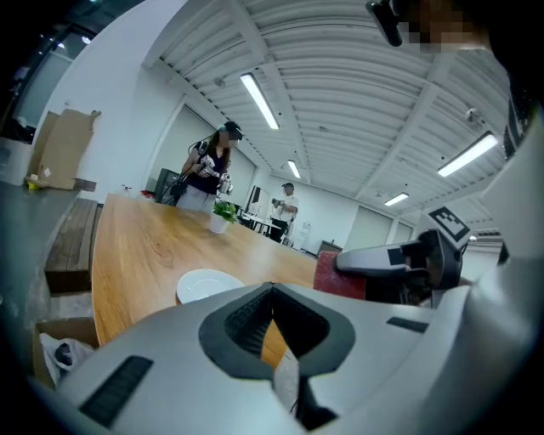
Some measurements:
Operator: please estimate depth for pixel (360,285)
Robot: Measured from the camera, pixel (360,285) is 0.1 meters away.
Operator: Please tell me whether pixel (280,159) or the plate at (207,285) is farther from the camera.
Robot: For pixel (280,159) versus the plate at (207,285), the deeper object is pixel (280,159).
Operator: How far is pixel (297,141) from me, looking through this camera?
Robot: Seen from the camera, pixel (297,141) lies at a depth of 2.6 meters.
